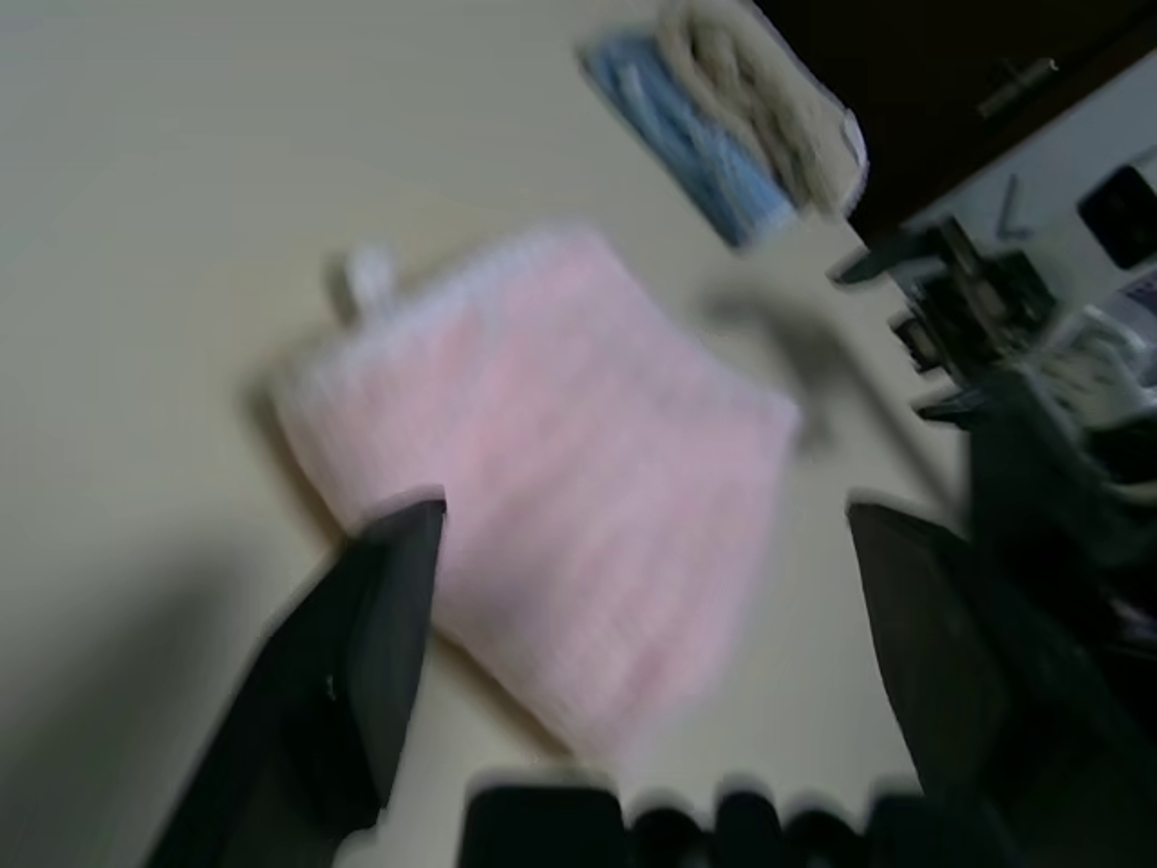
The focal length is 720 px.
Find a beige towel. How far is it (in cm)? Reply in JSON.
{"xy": [733, 64], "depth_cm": 43.7}
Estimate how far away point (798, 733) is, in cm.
28.6
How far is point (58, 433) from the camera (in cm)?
15.1
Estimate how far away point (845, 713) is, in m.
0.317
